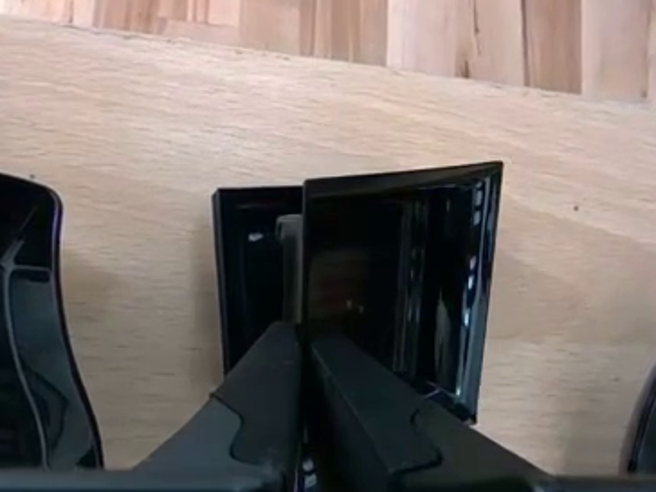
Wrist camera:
Operator: Which is the more faraway one, the point at (640,296) or the point at (11,327)?
Robot: The point at (640,296)
Operator: How much greater is the camera distance to the point at (590,56) than to the point at (27,334) (mm)?
Robot: 280 millimetres
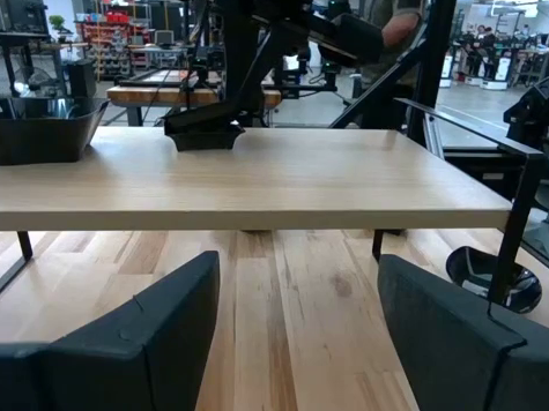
Operator: Which is the more faraway one, the point at (274,39) or the point at (546,364)?
Robot: The point at (274,39)
